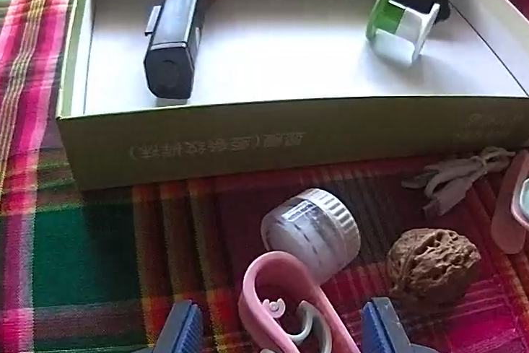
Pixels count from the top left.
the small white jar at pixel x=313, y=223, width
Probably around 2.2 cm.
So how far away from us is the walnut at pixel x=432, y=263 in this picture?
The depth is 12.5 cm.
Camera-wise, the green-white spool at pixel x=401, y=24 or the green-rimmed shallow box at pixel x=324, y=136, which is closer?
Closer: the green-rimmed shallow box
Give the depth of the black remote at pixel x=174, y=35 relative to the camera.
The camera is 16.3 cm from the black remote at pixel x=174, y=35.
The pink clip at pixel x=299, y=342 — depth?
Roughly 11.9 cm from the viewpoint.
